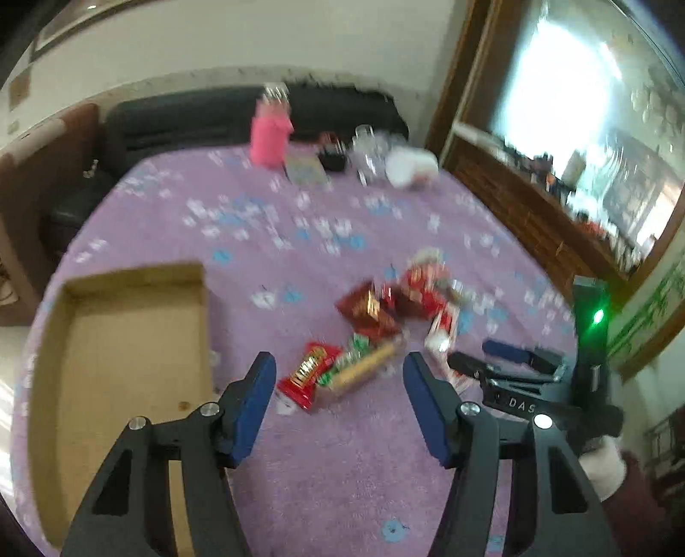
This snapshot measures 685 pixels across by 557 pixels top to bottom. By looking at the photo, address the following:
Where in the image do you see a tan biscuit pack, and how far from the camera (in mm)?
[364, 369], 222 mm

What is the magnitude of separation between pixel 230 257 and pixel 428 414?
12.02 inches

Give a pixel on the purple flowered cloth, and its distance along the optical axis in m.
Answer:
[326, 463], 0.185 m

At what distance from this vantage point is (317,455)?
0.189 m

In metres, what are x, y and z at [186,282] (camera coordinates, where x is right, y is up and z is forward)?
(-0.169, 0.006, 0.255)

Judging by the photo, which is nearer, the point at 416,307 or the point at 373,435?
the point at 373,435

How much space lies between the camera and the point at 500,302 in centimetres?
37.1

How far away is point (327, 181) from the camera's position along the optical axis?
508 mm

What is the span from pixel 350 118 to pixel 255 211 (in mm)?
1218

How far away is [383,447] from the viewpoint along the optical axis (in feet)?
0.665

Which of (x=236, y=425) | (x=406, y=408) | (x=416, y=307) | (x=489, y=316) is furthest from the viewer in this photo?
(x=489, y=316)

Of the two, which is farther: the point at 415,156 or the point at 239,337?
the point at 415,156

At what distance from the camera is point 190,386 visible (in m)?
0.200

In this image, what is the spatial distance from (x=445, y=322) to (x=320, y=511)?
0.247 m

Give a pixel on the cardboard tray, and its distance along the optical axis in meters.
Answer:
(129,343), 0.204 meters

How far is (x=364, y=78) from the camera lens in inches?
50.33

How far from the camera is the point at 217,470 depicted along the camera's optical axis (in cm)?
5.0

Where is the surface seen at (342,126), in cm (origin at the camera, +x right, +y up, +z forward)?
(1.6, 90.4, 127.9)

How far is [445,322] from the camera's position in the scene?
0.300 m

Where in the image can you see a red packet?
(309, 376)

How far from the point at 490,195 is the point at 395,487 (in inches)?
50.06
